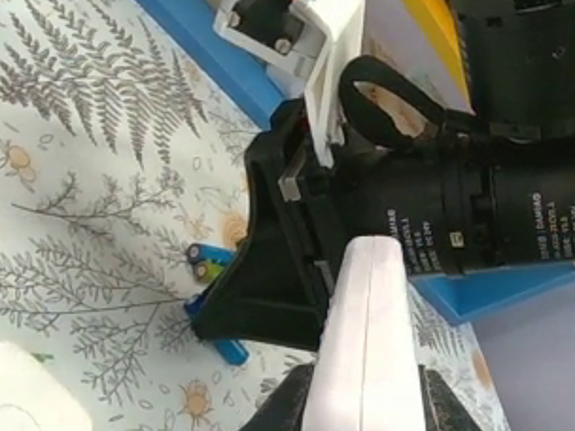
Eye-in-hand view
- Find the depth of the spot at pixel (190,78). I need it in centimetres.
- 47.9 cm
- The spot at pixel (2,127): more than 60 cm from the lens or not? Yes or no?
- no
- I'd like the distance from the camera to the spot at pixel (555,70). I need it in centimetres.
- 23.8 cm
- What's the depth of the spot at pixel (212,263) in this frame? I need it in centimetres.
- 39.9 cm
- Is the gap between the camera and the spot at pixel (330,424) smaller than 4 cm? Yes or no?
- no
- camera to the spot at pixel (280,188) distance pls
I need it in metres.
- 0.287 m
